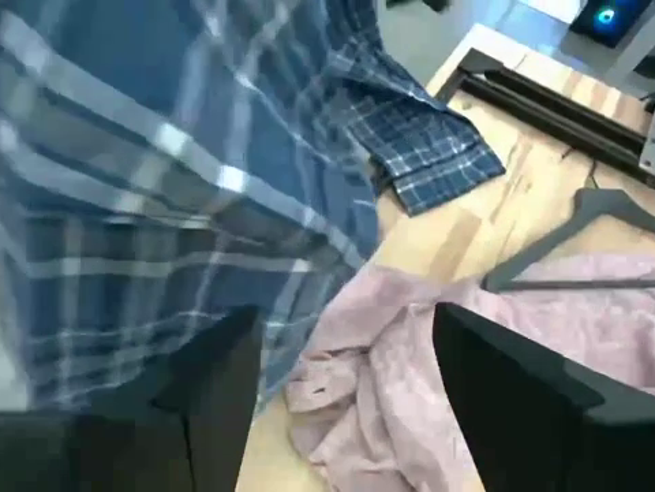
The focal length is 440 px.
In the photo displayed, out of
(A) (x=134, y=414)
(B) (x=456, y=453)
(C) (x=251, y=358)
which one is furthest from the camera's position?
(B) (x=456, y=453)

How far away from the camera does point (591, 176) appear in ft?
2.118

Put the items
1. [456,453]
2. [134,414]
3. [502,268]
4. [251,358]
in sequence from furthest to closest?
[502,268] → [456,453] → [251,358] → [134,414]

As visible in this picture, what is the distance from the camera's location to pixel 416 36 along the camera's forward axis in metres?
2.037

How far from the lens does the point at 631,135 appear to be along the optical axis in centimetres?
67.8

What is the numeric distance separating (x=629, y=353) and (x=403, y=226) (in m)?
0.291

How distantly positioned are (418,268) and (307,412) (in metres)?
0.212

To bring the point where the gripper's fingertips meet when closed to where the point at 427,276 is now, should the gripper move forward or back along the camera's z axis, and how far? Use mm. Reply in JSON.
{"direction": "forward", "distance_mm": 419}

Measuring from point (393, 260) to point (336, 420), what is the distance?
199 millimetres

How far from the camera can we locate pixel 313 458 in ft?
1.342

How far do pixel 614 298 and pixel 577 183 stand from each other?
0.180 m

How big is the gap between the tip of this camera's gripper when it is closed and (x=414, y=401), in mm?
321

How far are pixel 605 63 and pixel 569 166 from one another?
1.959 m

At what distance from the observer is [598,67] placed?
2142mm

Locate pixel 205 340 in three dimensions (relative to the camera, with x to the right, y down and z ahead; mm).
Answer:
(-23, 17, 81)

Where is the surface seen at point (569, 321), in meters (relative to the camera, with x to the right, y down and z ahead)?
(0.279, 0.088, 0.515)

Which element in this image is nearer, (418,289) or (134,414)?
(134,414)

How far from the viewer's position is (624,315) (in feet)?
1.728

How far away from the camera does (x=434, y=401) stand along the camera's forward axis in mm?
402

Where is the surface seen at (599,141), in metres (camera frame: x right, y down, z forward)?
(0.404, -0.155, 0.666)

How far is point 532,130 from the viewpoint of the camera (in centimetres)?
67.7

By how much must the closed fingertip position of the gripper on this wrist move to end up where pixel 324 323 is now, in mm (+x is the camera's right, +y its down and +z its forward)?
(-10, 58, 338)

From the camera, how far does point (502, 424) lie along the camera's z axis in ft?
0.255

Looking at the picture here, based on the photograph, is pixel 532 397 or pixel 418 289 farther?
pixel 418 289

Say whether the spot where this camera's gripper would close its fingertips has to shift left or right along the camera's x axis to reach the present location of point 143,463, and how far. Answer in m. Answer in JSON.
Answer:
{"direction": "left", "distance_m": 0.026}

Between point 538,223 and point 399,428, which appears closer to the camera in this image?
point 399,428

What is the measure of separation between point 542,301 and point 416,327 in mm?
189
